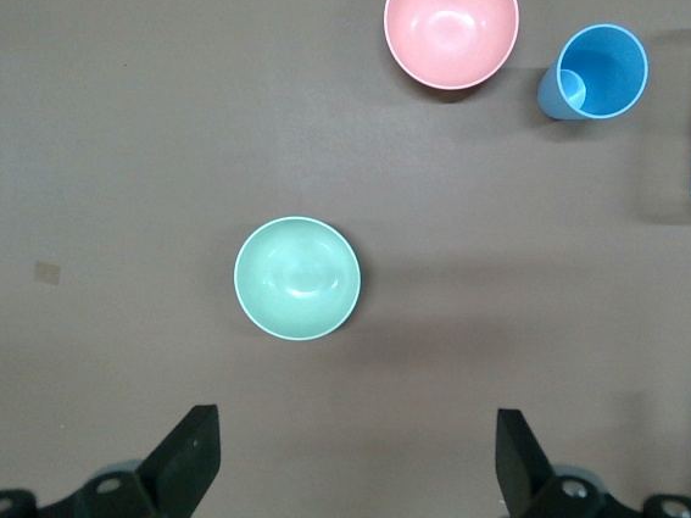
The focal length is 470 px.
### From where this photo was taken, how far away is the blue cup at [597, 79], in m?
0.498 meters

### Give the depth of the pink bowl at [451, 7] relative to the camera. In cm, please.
50.2 centimeters

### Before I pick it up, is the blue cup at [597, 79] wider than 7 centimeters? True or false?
True

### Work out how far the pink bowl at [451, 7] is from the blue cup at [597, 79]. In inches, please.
6.8 inches

